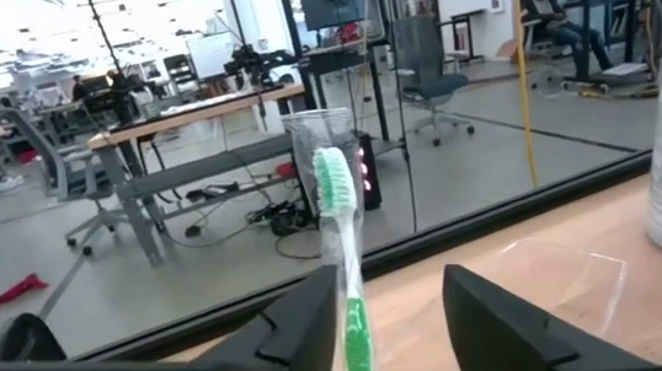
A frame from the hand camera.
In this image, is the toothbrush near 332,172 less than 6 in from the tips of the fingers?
yes
